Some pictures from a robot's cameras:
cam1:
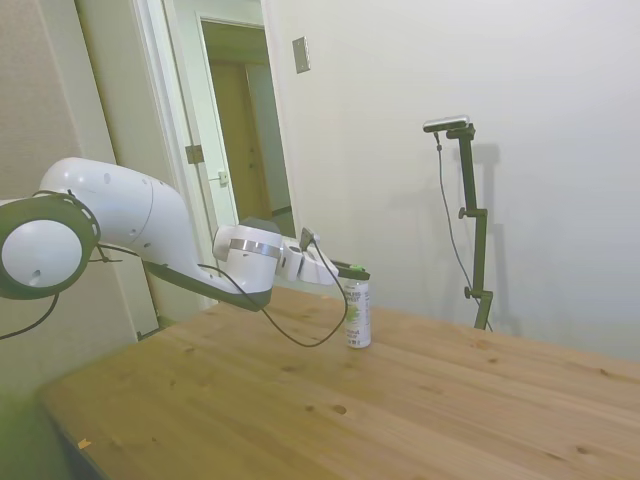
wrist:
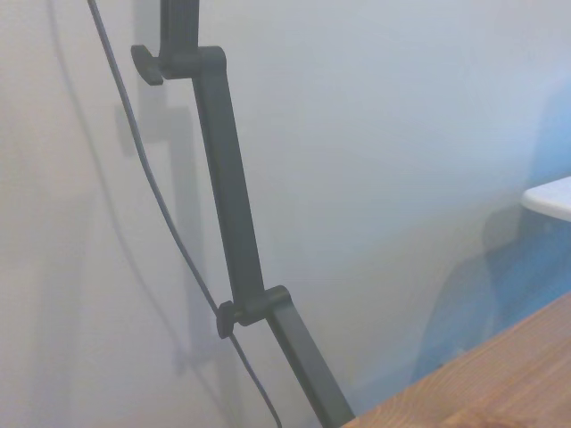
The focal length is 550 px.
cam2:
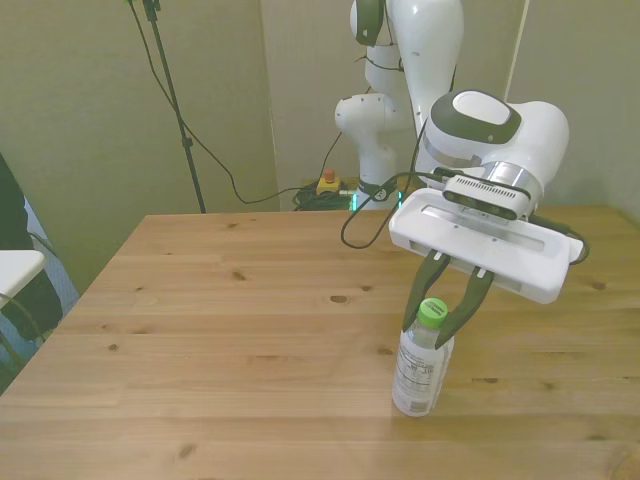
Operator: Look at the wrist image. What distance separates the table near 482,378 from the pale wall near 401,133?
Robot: 44.1 cm.
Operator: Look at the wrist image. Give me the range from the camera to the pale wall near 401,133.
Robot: 81.6 cm.
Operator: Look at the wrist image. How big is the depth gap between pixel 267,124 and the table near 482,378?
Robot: 21.3 cm.
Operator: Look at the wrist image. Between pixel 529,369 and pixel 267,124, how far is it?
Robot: 39.0 cm.
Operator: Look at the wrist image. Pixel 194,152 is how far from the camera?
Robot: 62.9 cm.
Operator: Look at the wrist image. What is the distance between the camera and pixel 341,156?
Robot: 75.7 cm.
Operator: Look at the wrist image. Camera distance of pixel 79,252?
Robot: 57.9 cm.
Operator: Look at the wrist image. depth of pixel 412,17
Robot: 76.5 cm.
